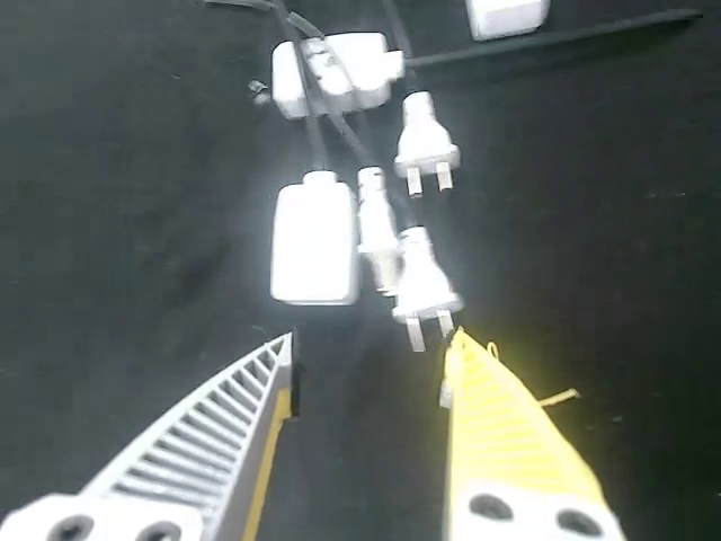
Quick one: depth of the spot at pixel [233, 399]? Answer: around 10 cm
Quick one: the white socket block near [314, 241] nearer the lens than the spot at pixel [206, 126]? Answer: yep
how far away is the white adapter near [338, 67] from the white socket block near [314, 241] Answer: around 8 cm
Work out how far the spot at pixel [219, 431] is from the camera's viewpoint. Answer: around 9 cm
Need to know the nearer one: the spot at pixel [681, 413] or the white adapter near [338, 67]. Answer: the spot at pixel [681, 413]
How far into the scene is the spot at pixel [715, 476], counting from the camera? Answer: around 17 cm
